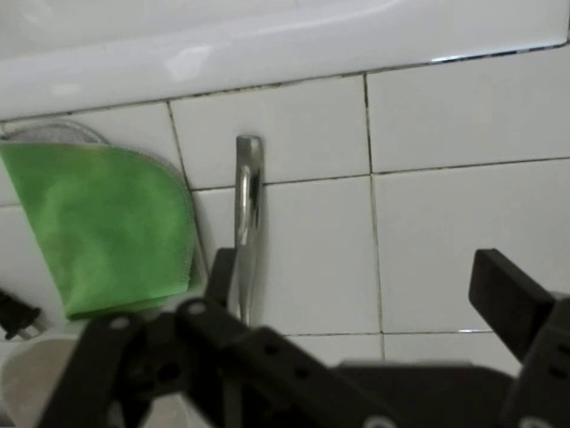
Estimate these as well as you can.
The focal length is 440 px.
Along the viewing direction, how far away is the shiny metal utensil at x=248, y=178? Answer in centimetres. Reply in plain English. Looking through the camera, the shiny metal utensil at x=248, y=178 is about 25.7 centimetres away.
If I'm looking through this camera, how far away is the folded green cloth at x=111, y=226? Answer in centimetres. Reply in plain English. The folded green cloth at x=111, y=226 sits 26.3 centimetres from the camera.
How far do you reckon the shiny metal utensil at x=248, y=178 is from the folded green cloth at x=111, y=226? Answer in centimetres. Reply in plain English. The actual distance between the shiny metal utensil at x=248, y=178 and the folded green cloth at x=111, y=226 is close to 8.9 centimetres.
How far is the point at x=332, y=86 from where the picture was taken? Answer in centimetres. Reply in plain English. From the viewpoint of this photo, the point at x=332, y=86 is 23.6 centimetres away.
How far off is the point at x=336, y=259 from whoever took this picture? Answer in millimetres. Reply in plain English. The point at x=336, y=259 lies at roughly 276 millimetres from the camera.
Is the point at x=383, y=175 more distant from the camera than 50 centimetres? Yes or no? no
